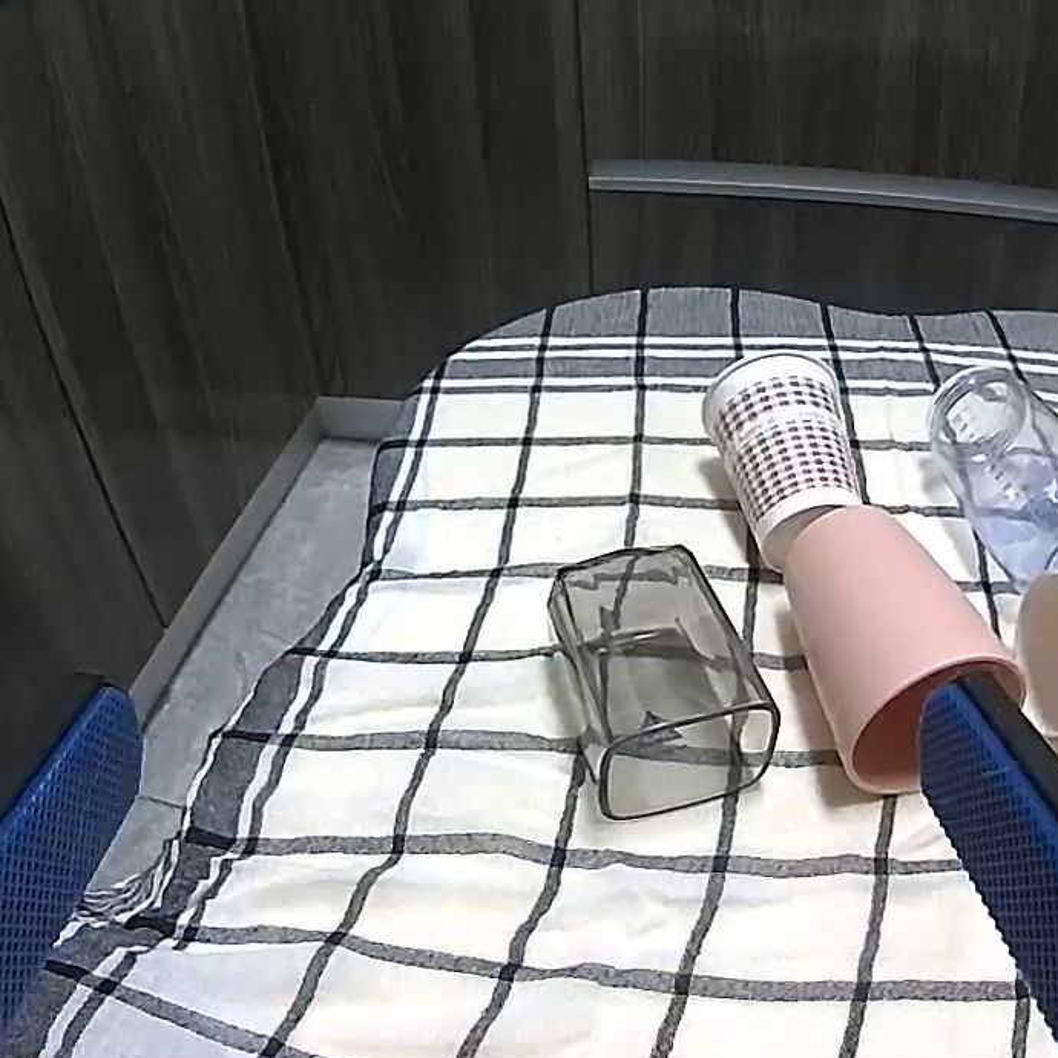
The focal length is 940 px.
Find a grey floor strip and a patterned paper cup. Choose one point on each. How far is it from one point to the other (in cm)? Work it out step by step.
Grey floor strip: pixel (281, 572), depth: about 114.8 cm
Patterned paper cup: pixel (782, 437), depth: about 42.7 cm
Difference in the image plane: about 46.8 cm
Depth difference = 114.8 - 42.7 = 72.1 cm
Distance = sqrt(difference in the image plane^2 + depth difference^2) = sqrt(46.8^2 + 72.1^2) = 86.0 cm
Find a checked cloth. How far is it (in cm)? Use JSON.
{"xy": [542, 1032], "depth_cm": 25.9}
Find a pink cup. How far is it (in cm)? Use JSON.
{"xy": [894, 657], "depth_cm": 30.4}
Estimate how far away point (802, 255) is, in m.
1.019
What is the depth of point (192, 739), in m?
0.942
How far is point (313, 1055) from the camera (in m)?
0.251
